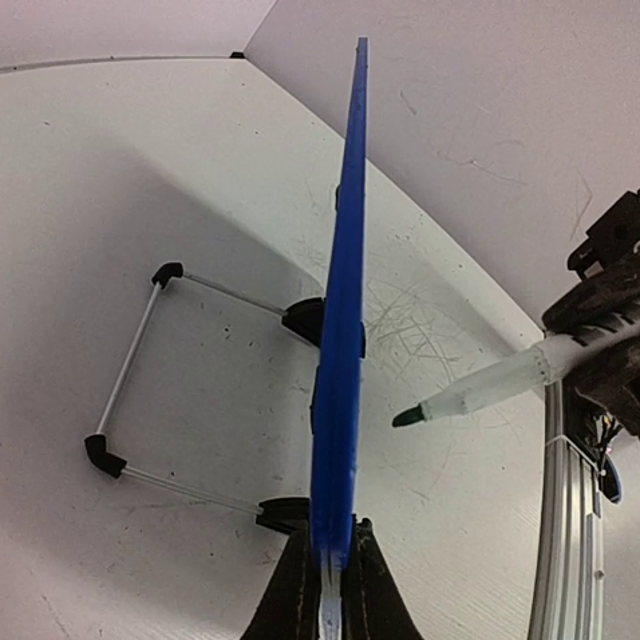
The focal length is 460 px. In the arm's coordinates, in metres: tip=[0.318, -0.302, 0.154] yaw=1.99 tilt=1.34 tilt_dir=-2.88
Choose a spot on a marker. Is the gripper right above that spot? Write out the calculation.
Marker: pixel (541, 364)
Where the gripper would land: (162, 615)
Offset right in the image ≈ 0.017 m
Offset up in the image ≈ 0.024 m
Image right, in the arm's axes = (cos(yaw), sin(yaw)) = (cos(1.99), sin(1.99)) = (-0.407, 0.913)
Image up, in the arm's axes = (-sin(yaw), cos(yaw)) = (-0.913, -0.407)
Move = offset right * image right + offset up * image up = 0.017 * (-0.407, 0.913) + 0.024 * (-0.913, -0.407) = (-0.029, 0.006) m
Goal = tip + move = (0.318, -0.302) + (-0.029, 0.006) = (0.289, -0.296) m
Distance to move = sqrt((-0.029)^2 + 0.006^2) = 0.030 m
Lined up (within 0.02 m)? 0.030 >= 0.02, so no
